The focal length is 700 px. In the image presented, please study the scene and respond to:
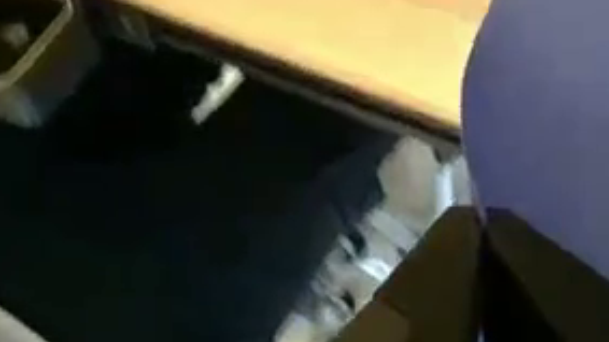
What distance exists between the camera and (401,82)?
23.7cm

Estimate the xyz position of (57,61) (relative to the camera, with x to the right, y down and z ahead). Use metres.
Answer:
(-0.089, -0.041, 0.270)

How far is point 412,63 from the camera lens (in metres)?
0.23

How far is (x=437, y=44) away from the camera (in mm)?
214

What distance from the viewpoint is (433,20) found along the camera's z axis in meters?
0.21

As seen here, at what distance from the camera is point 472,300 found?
73 mm

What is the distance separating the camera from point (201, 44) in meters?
0.27

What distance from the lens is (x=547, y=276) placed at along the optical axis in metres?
0.08

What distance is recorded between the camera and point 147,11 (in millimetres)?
272

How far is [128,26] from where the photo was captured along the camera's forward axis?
278mm

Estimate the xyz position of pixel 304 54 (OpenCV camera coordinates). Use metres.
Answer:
(0.001, -0.041, 0.250)
